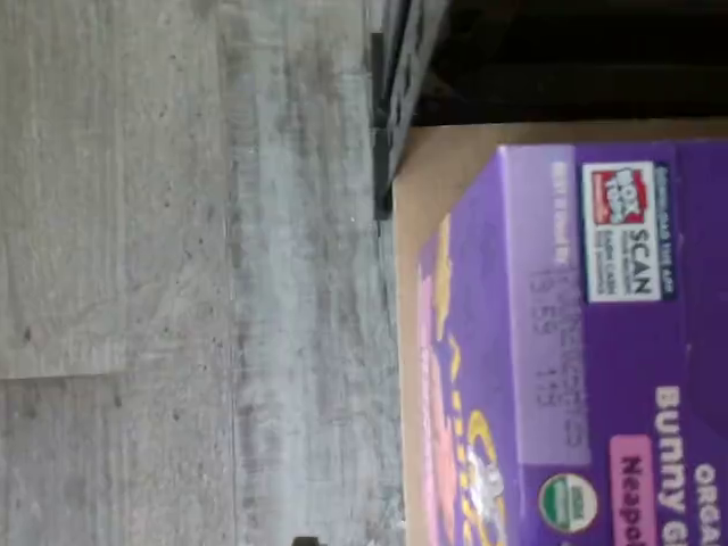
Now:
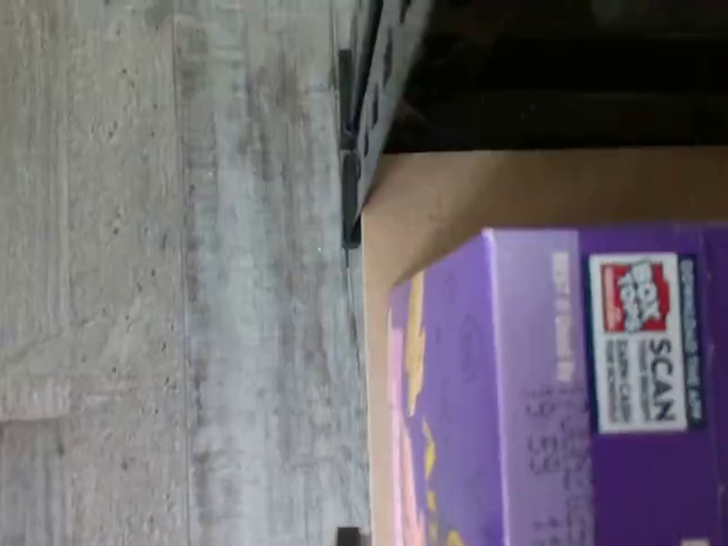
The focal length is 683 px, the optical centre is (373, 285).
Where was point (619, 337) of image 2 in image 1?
[606, 228]
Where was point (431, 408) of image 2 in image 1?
[457, 322]
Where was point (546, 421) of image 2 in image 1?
[547, 294]
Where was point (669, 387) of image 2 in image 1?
[646, 267]
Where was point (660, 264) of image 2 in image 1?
[639, 170]
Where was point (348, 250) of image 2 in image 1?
[380, 221]
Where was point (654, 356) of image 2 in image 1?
[634, 243]
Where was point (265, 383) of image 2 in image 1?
[303, 344]
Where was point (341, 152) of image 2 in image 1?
[373, 130]
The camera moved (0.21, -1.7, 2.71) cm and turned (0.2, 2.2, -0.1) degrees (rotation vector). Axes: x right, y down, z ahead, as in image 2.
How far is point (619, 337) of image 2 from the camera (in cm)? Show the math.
Match in image 1: (606, 228)
Lens distortion: small
With the camera's turn undone = (606, 228) rotated by (-0.2, -2.2, 0.1) degrees = (577, 231)
Disparity in y = 231 - 337 = -106 px
Pixels from centre = 231 - 285 = -54 px
Depth = (focal length · move down - pixels from centre · move ahead) / disparity = (683 · (-1.7) - (-54) · 2.71) / (-106) = (-1161.1 - (-146.34)) / (-106) = -1014.76 / (-106) = 9.6 cm
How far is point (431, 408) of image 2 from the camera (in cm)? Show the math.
Match in image 1: (457, 322)
Lens distortion: small
With the camera's turn undone = (457, 322) rotated by (-0.2, -2.2, 0.1) degrees = (430, 324)
Disparity in y = 324 - 408 = -84 px
Pixels from centre = 324 - 285 = 39 px
Depth = (focal length · move down - pixels from centre · move ahead) / disparity = (683 · (-1.7) - 39 · 2.71) / (-84) = (-1161.1 - 105.69) / (-84) = -1266.79 / (-84) = 15.1 cm
